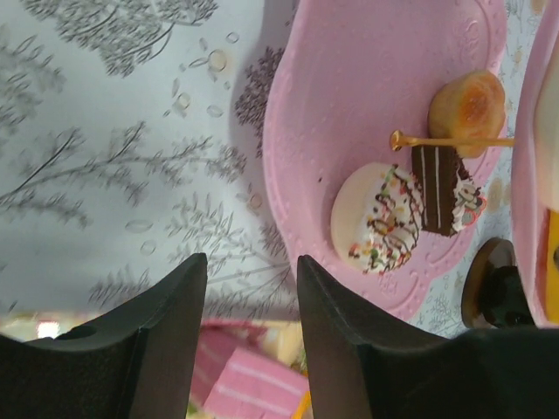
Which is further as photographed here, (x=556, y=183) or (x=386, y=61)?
(x=386, y=61)

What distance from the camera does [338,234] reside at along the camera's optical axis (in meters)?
0.222

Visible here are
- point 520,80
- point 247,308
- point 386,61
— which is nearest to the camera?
point 247,308

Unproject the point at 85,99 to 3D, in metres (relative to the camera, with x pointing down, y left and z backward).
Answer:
(-0.042, 0.074, -0.137)

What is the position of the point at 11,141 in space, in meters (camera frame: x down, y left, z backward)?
(-0.024, 0.093, -0.124)

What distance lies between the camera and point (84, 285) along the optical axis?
0.149 m

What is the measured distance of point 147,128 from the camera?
0.155m

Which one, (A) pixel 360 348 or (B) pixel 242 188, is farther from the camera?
(B) pixel 242 188

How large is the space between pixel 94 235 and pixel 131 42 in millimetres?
79

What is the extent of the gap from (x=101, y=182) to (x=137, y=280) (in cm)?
4.7

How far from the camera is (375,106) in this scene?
0.244m

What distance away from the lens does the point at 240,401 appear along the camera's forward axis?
177 mm

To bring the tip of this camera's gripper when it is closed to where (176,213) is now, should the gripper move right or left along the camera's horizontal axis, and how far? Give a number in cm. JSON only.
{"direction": "left", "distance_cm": 3.7}

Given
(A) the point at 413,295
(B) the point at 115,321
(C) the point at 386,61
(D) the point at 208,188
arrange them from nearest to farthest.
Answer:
(B) the point at 115,321 → (D) the point at 208,188 → (C) the point at 386,61 → (A) the point at 413,295

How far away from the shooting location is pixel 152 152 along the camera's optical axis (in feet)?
0.520

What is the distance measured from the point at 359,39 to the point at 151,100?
0.133 metres

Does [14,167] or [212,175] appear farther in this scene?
[212,175]

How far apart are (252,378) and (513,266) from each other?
0.359m

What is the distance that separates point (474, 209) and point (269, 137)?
0.591 feet

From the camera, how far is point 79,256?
0.146 m

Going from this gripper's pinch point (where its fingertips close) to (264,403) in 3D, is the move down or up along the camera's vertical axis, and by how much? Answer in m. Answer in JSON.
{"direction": "down", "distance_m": 0.078}

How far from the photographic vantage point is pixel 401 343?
0.065 m

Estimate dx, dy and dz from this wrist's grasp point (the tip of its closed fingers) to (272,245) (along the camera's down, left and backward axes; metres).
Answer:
(0.000, -0.007, -0.066)

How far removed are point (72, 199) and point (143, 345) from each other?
0.097 m

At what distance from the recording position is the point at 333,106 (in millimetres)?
219

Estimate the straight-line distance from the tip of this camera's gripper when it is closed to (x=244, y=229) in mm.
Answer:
52

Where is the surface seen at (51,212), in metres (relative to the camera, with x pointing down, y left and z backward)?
(0.001, 0.086, -0.137)
